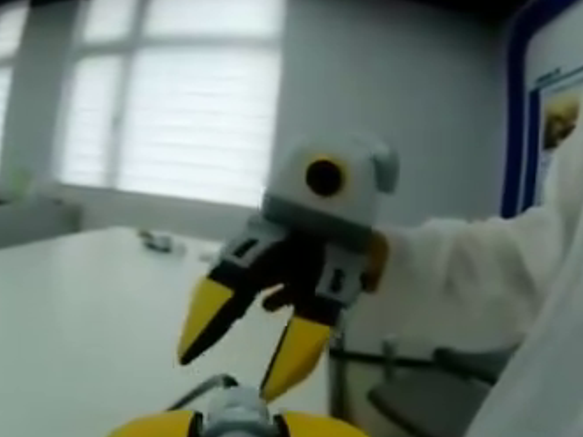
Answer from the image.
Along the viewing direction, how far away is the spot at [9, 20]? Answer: 7.9 feet.
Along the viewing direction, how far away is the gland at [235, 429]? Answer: 0.3 feet.
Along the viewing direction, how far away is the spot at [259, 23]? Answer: 7.7 feet.
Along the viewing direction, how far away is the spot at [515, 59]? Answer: 6.7 feet.
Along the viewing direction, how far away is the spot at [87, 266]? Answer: 3.7 feet.
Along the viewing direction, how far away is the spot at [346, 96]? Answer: 7.7 feet.
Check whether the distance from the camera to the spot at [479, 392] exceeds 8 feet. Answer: Nope.
